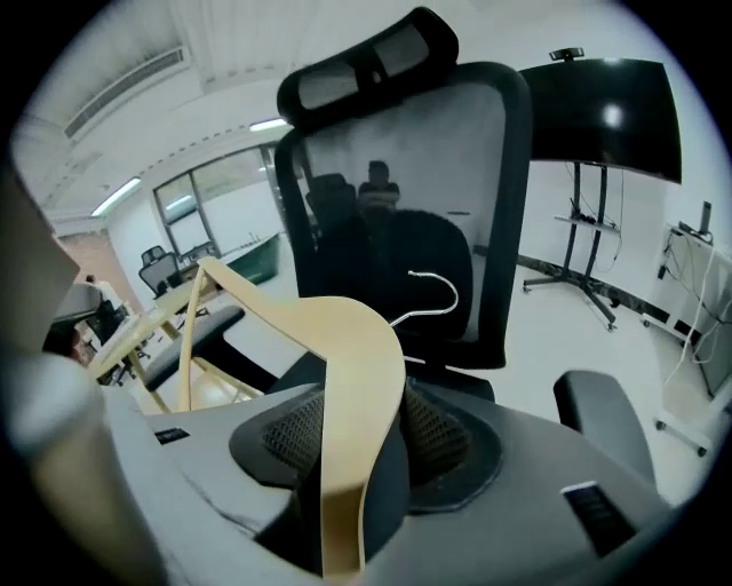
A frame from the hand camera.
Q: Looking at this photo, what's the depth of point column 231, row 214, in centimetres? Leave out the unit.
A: 438.9
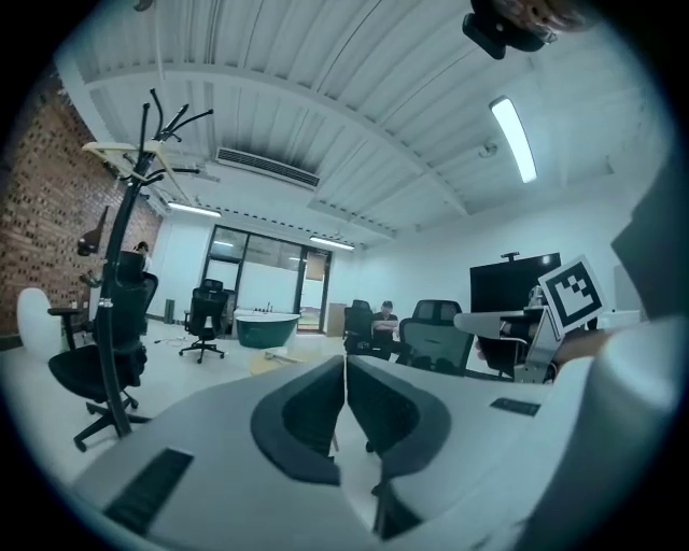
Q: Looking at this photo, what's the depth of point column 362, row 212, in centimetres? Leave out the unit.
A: 447.0
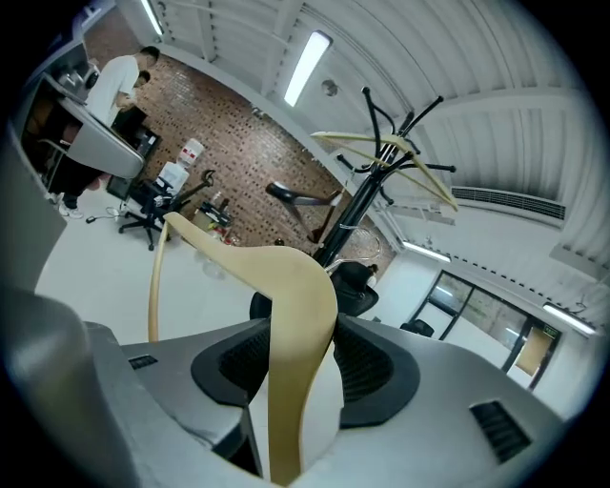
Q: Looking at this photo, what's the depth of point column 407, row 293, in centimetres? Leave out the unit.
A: 469.9
